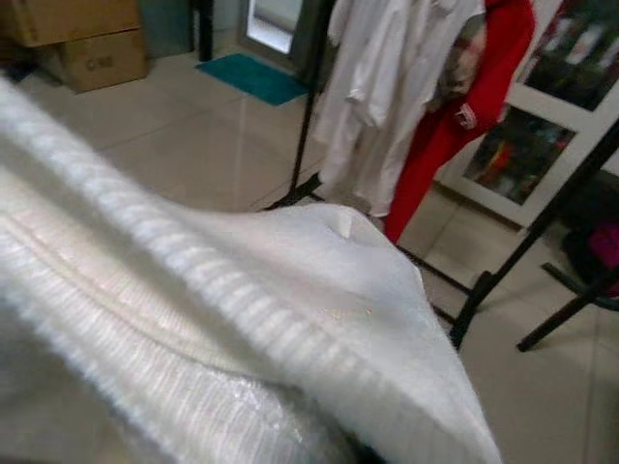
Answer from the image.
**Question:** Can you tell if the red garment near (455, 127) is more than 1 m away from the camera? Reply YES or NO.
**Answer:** NO

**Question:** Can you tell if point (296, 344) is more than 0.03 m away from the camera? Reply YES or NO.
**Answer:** YES

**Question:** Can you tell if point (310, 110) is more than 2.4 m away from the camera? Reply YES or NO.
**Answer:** NO

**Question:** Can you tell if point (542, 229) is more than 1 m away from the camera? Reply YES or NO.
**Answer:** NO

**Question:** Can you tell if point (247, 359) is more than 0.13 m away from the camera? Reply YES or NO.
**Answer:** NO

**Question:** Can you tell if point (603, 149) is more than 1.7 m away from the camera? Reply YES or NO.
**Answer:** NO

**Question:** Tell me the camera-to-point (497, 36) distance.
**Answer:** ~0.645 m

